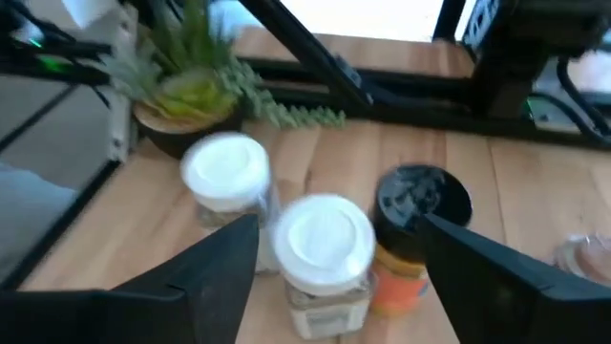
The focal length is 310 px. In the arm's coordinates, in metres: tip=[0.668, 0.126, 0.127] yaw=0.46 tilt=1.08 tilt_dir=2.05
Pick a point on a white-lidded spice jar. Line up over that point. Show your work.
White-lidded spice jar: at (323, 230)
Where the gripper would land: (337, 267)
Offset right in the picture ≈ -0.006 m
Offset up in the picture ≈ 0.015 m
Picture right, in the arm's axes = (cos(yaw), sin(yaw)) = (cos(0.46), sin(0.46)) = (0.896, 0.444)
Picture up, in the arm's axes = (-sin(yaw), cos(yaw)) = (-0.444, 0.896)
Move = offset right * picture right + offset up * picture up = -0.006 * (0.896, 0.444) + 0.015 * (-0.444, 0.896) = (-0.012, 0.011) m
New position = tip + move = (0.668, 0.126) + (-0.012, 0.011) = (0.656, 0.137) m
Distance to move = sqrt((-0.012)^2 + 0.011^2) = 0.016 m
Already lined up (within 0.02 m)? 0.016 < 0.02, so yes
